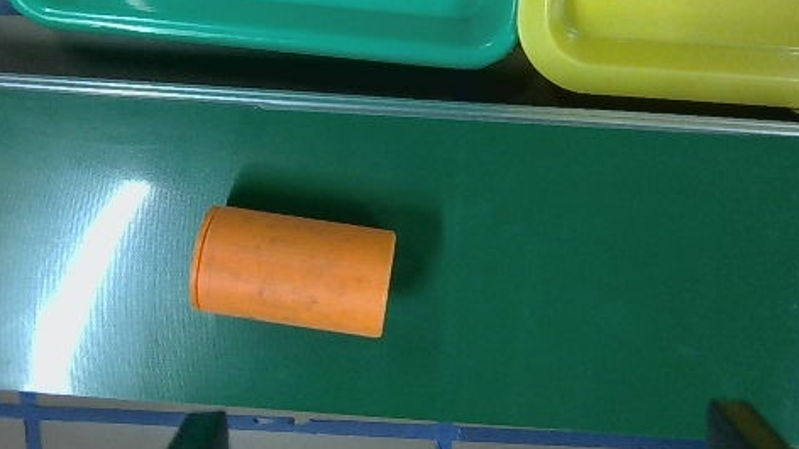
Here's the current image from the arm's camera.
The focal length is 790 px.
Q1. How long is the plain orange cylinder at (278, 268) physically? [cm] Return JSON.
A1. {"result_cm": 8.0}

